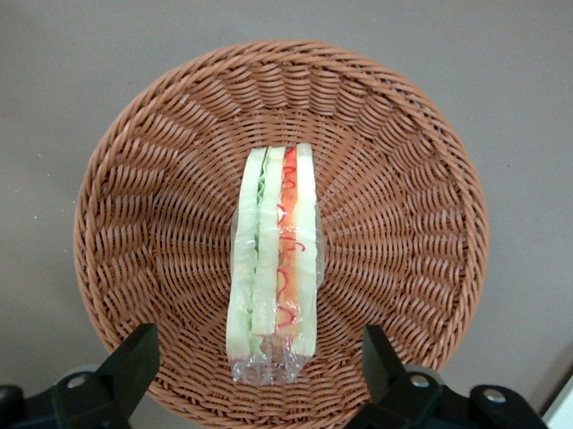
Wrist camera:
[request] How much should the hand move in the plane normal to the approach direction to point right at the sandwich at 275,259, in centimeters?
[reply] Right: 0.5 centimeters, up: 2.4 centimeters
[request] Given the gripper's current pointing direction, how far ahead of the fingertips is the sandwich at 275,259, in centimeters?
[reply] ~3.7 centimeters
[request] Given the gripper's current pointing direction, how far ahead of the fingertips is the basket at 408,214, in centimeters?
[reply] ~12.8 centimeters
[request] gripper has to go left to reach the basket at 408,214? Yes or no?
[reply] No
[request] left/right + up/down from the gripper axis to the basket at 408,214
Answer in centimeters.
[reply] Right: 11.1 centimeters, up: 3.5 centimeters
